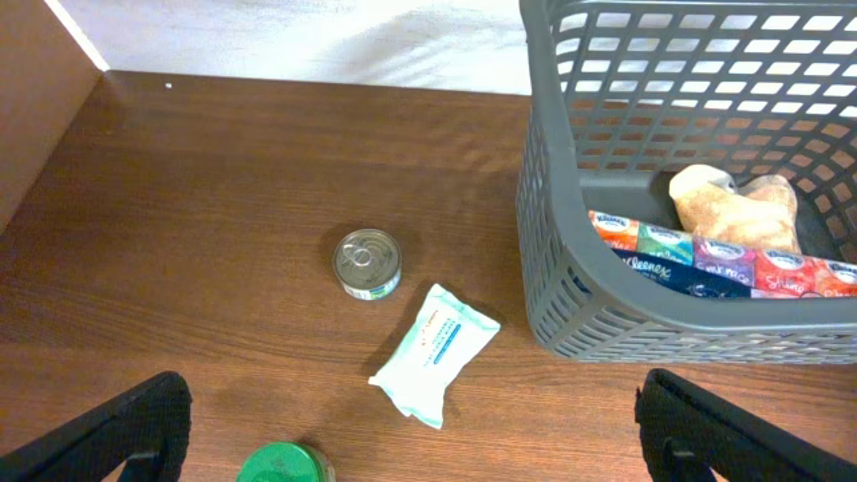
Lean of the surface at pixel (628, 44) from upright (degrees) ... 3°
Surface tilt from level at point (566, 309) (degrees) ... 82°
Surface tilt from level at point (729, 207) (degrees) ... 9°
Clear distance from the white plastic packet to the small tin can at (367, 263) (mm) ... 34 millimetres
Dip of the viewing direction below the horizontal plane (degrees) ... 62°
